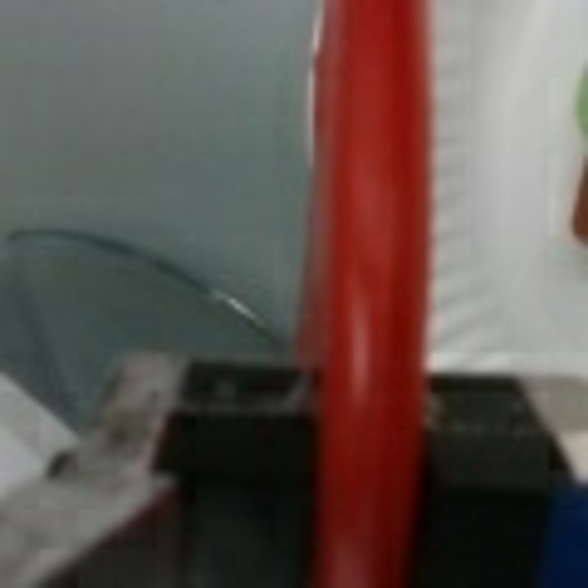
How much farther away does the spot at (56, 325) sit than the spot at (531, 80), in cm? Roughly is fine.
Answer: The spot at (56, 325) is farther by 8 centimetres.
Is the spot at (61, 399) nearer the camera than the spot at (512, 26), or is it the reverse?
Answer: The spot at (512, 26) is nearer the lens.
Say whether the spot at (222, 296) sits closer to the lens than the spot at (443, 75) does. (Y/N)
Answer: N
Estimate depth: the spot at (218, 247). Give it in cm. Roughly is fine.
Answer: Approximately 22 centimetres.
